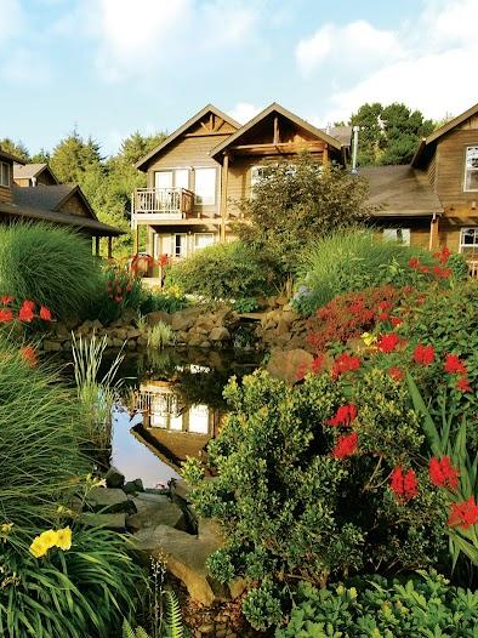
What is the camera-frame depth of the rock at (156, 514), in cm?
296.7
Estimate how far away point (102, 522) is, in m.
2.37
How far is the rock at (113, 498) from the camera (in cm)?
302.1
